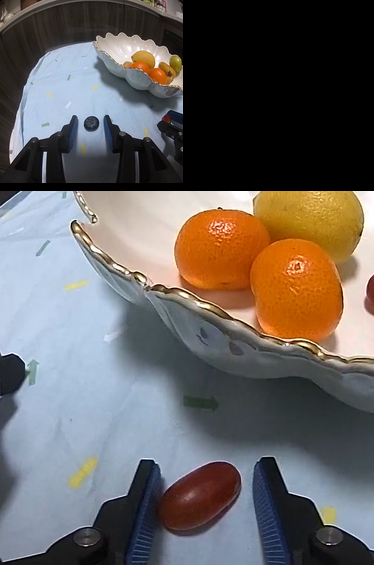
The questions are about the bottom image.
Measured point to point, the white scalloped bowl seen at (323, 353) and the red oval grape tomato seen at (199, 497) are 2.3 inches apart.
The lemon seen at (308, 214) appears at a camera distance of 6.0 inches.
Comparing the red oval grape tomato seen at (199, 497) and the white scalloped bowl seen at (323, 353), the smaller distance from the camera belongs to the white scalloped bowl.
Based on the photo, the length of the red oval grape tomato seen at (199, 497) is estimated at 1.2 inches.
